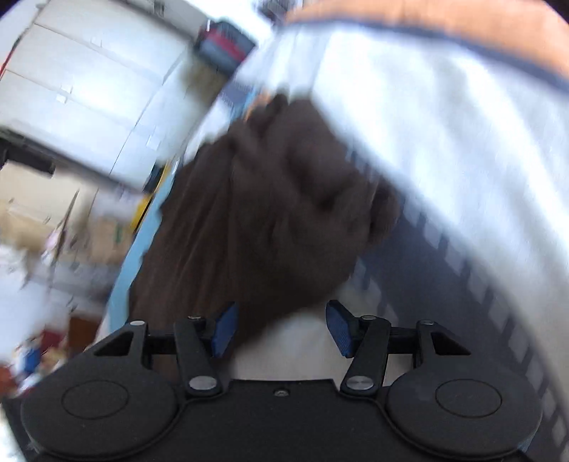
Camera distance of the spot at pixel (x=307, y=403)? 5 cm
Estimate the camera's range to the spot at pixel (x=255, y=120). 27 cm
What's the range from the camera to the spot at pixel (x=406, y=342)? 8 cm
